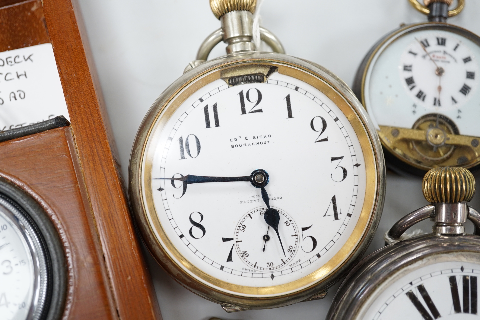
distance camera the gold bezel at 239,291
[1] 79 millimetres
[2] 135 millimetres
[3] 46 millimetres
[2] 135 millimetres
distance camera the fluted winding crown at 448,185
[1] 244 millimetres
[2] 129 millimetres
[2] 129 millimetres
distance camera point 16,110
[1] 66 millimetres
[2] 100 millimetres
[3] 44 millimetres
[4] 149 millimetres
[4] 149 millimetres
